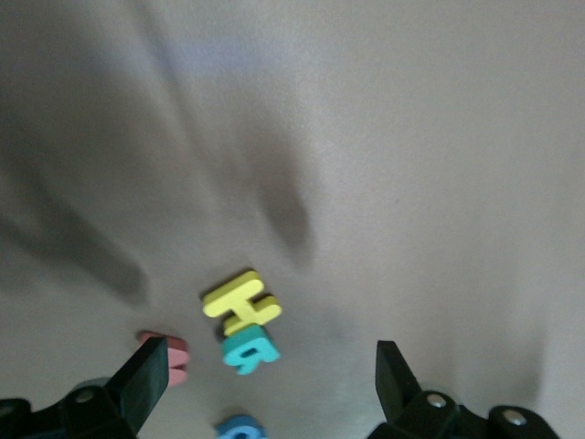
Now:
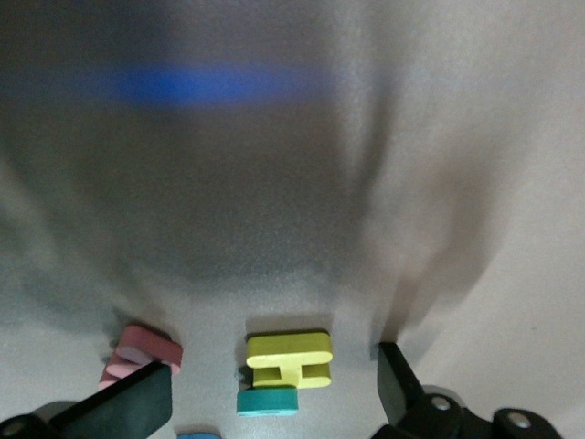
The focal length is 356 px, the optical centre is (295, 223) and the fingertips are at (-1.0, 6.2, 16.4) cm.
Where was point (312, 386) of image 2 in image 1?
[269, 317]
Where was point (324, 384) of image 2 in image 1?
[276, 312]
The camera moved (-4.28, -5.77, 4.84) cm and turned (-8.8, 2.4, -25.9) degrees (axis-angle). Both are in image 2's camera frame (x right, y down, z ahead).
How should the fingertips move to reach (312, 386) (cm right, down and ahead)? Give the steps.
Match in image 1: (269, 317)
Lens distortion: small
With the camera's turn undone = (269, 317) rotated by (8.8, -2.4, 25.9) degrees = (229, 239)
Shift in y = 239 - 386 = -147 px
Pixels from centre = 239 - 223 = 16 px
Depth = (focal length * move down - pixels from centre * move ahead) / shift = (356 * (-5.77) - 16 * 4.84) / (-147) = (-2054.12 - 77.44) / (-147) = -2131.56 / (-147) = 14.5 cm
Right of the camera = (x - centre x) * depth / focal length = (312 - 295) * 14.5 / 356 = 0.7 cm
Down from the camera = (y - centre y) * depth / focal length = (386 - 223) * 14.5 / 356 = 6.6 cm
Offset = (right, down, depth) - fingertips = (0.7, 6.6, 14.5) - (-1.0, 6.2, 16.4) = (1.7, 0.4, -1.9) cm
If I closed now, would that point be between the fingertips? yes
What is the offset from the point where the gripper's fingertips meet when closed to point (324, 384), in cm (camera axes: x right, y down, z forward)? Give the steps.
Match in image 1: (276, 312)
Lens distortion: small
With the camera's turn undone = (276, 312) rotated by (8.8, -2.4, 25.9) degrees = (238, 238)
Shift in y = 238 - 384 = -146 px
Pixels from centre = 238 - 223 = 15 px
Depth = (focal length * move down - pixels from centre * move ahead) / shift = (356 * (-5.77) - 15 * 4.84) / (-146) = (-2054.12 - 72.6) / (-146) = -2126.72 / (-146) = 14.6 cm
Right of the camera = (x - centre x) * depth / focal length = (324 - 295) * 14.6 / 356 = 1.2 cm
Down from the camera = (y - centre y) * depth / focal length = (384 - 223) * 14.6 / 356 = 6.6 cm
Offset = (right, down, depth) - fingertips = (1.2, 6.6, 14.6) - (-1.0, 6.2, 16.4) = (2.2, 0.4, -1.8) cm
If I closed now, would that point be between the fingertips? maybe
